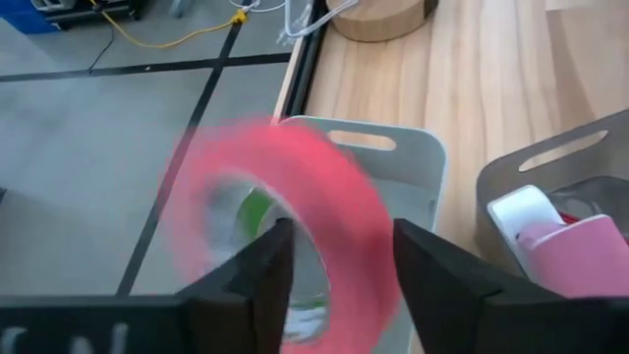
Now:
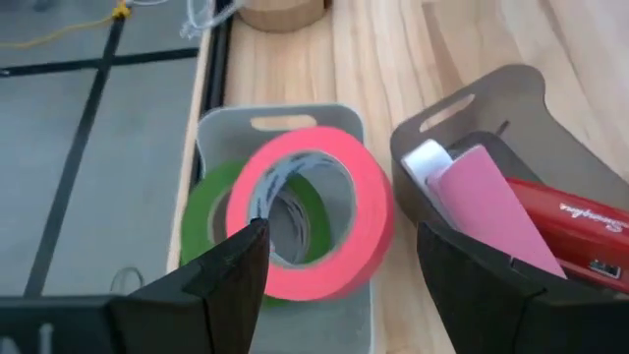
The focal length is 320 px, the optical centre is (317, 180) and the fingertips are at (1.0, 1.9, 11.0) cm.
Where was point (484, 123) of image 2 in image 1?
[614, 168]
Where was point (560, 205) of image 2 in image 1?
out of view
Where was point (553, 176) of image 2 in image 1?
out of view
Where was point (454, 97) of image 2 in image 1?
[576, 133]
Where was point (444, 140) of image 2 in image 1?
[553, 183]
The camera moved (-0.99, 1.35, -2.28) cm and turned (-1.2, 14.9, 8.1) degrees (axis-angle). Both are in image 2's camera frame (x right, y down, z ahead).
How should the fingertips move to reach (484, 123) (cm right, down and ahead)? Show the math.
Match in image 1: (614, 168)
Lens distortion: small
Without the rotation = (614, 168) rotated by (1.2, -14.9, -8.1) degrees = (483, 134)
Shift in y = 134 − 123 = 11 px
Pixels from centre = 134 − 180 = -46 px
Depth = (focal length × move down − pixels from centre × move ahead) / shift = (320 × 1.35 − (-46) × (-2.28)) / 11 = (432 − 104.88) / 11 = 327.12 / 11 = 29.7 cm
Right of the camera ≈ 15.7 cm
Down from the camera ≈ -5.4 cm
Offset = (right, down, depth) − fingertips = (15.7, -5.4, 29.7) − (1.0, 1.9, 11.0) = (14.7, -7.3, 18.7) cm
Between the fingers? no
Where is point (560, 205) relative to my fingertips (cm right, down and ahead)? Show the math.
Match in image 1: out of view, so can't triangulate
Depth by eye ≈ 21.0 cm
Right of the camera ≈ 16.2 cm
Down from the camera ≈ 1.6 cm
Offset = (right, down, depth) − fingertips = (16.2, 1.6, 21.0) − (1.0, 1.9, 11.0) = (15.2, -0.3, 10.0) cm
Between the fingers? no
